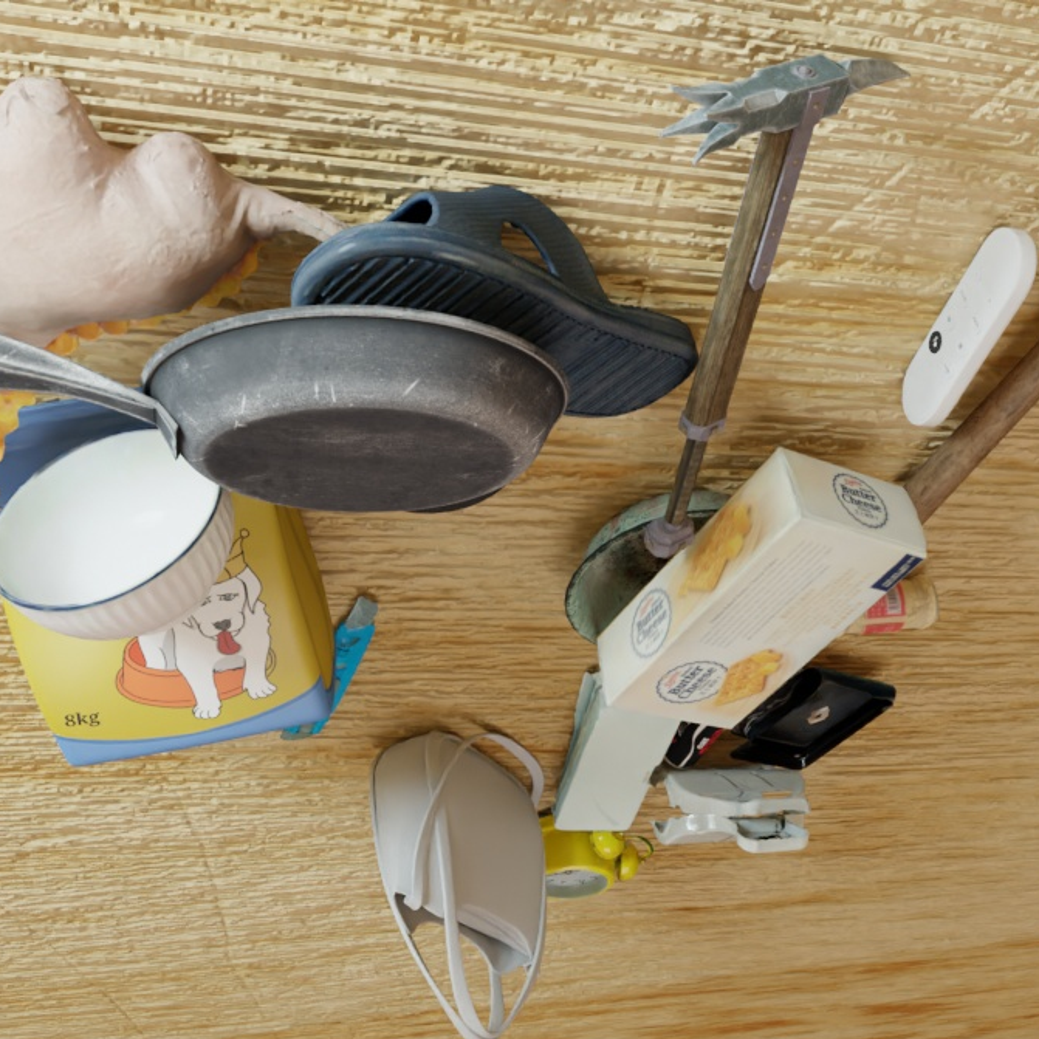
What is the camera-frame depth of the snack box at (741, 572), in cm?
88.9
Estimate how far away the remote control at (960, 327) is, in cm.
80.1
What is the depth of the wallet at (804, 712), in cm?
111.8
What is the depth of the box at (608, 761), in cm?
110.9
